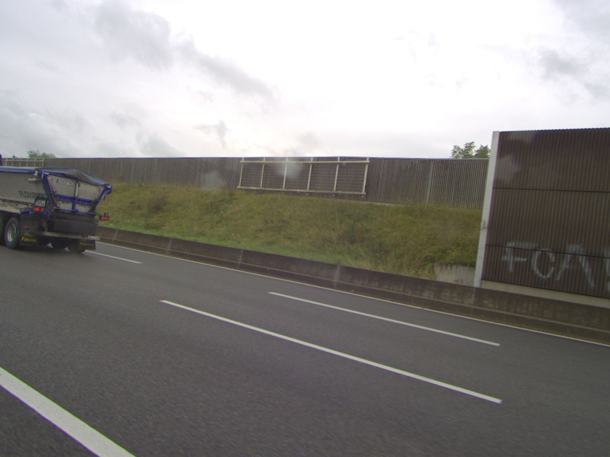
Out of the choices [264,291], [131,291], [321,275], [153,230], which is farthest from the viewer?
[153,230]

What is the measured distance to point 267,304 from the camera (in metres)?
8.71

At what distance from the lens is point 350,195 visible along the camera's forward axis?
24461mm

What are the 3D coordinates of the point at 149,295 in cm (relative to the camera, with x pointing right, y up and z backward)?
(-328, -136, -790)

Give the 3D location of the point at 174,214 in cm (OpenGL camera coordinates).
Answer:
(-927, 92, -2672)

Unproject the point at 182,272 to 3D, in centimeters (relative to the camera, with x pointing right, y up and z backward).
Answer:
(-424, -146, -1299)

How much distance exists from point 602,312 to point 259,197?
65.8ft

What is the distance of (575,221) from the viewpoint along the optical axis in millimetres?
12290

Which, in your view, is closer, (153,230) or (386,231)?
(386,231)

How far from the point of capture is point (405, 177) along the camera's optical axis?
22.8m

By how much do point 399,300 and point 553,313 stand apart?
4.59 metres

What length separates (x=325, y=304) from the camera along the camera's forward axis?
32.7ft

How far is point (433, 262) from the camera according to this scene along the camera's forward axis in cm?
1657

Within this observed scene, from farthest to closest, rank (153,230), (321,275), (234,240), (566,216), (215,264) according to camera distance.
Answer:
(153,230), (234,240), (215,264), (321,275), (566,216)

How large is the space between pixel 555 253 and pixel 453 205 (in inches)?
354

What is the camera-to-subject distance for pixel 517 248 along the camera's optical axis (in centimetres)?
1308

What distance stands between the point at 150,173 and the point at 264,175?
13.6 meters

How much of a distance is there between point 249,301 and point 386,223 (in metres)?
12.6

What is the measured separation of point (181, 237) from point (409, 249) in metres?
12.7

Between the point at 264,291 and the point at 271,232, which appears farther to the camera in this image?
the point at 271,232

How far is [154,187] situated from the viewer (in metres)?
32.7

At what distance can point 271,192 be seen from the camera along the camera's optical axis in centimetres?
2784

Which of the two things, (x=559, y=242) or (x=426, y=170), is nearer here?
(x=559, y=242)
